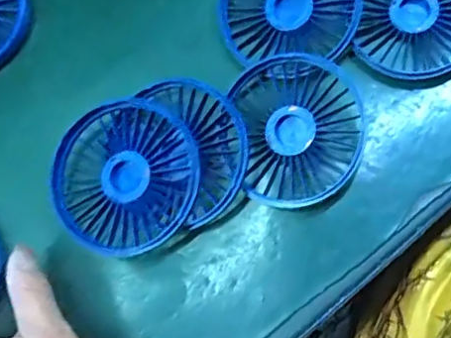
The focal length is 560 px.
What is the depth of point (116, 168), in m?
0.315
